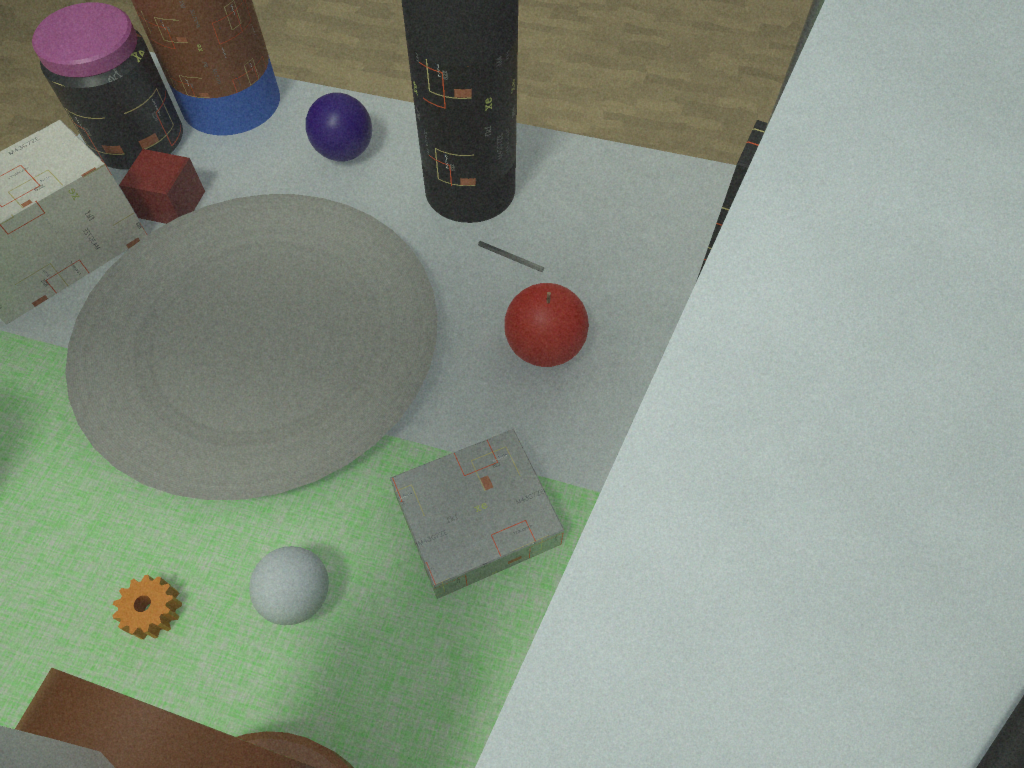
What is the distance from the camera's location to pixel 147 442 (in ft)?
1.723

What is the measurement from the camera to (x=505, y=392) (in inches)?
22.10

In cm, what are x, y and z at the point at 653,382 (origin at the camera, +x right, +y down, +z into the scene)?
(3.4, 0.0, 18.9)

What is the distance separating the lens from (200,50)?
0.615 m

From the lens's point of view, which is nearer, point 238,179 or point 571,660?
point 571,660

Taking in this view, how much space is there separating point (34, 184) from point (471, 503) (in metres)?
0.381

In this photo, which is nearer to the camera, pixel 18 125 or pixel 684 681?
pixel 684 681

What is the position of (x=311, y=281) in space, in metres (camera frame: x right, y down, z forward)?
(-0.154, -0.079, 0.603)

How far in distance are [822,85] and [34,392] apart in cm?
54.6

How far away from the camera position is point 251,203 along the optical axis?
62.7 cm

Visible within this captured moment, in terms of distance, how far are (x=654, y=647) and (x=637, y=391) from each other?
412 millimetres

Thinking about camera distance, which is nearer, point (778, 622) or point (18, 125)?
point (778, 622)

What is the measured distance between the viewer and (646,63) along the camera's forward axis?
1.812m

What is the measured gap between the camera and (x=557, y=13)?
1.901m

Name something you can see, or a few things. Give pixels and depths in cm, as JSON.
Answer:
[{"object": "cube", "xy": [162, 186], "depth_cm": 60.4}, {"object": "plate", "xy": [251, 347], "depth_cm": 57.3}]

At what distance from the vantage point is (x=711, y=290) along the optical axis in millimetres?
203

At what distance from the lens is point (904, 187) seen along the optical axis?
0.728ft

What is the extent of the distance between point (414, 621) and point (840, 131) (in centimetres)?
36.6
